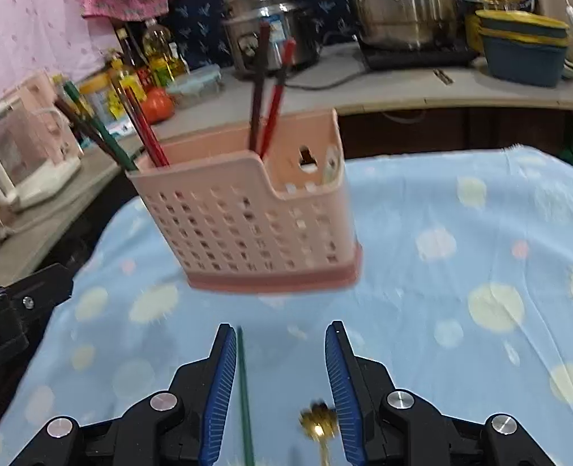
What's the depth to the point at x=315, y=293? In millimetres, please. Number only.
321
distance camera the point at x=392, y=106
In millimetres, please. Number only.
595
Depth estimate for the point at x=465, y=209, please. In millimetres, please. Number only.
343
